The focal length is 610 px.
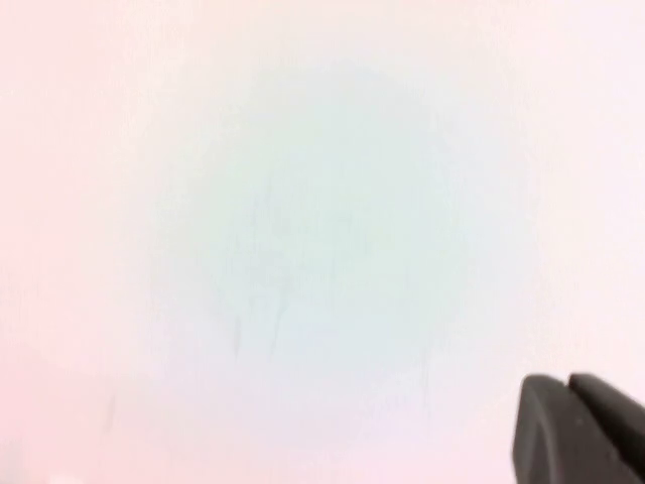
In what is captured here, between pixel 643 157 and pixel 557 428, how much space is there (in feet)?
0.996

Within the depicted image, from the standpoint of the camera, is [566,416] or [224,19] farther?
[224,19]

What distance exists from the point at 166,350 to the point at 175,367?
0.012m

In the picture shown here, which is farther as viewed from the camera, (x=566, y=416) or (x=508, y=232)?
(x=508, y=232)

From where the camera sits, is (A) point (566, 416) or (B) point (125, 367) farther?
(B) point (125, 367)

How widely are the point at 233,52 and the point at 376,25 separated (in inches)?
3.29

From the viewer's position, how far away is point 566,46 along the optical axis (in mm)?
342

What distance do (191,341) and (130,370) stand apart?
0.043 metres

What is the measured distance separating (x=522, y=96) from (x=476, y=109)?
0.026 m

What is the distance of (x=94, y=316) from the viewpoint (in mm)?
380

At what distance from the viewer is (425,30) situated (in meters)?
0.346

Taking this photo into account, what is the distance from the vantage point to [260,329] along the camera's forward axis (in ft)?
1.231

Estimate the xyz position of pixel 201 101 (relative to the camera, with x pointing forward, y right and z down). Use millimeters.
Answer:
(362, -67, -88)

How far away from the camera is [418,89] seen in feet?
1.153

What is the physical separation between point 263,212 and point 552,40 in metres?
0.190

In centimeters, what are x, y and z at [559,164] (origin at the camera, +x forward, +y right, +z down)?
(35.2, 14.1, -4.8)

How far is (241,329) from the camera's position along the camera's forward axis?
0.376 m

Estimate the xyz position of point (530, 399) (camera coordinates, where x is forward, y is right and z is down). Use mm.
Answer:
(108, 38, 27)

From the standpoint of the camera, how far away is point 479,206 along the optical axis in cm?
35.9

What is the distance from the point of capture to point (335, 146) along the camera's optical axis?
0.361 meters

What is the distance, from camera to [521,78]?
13.67 inches
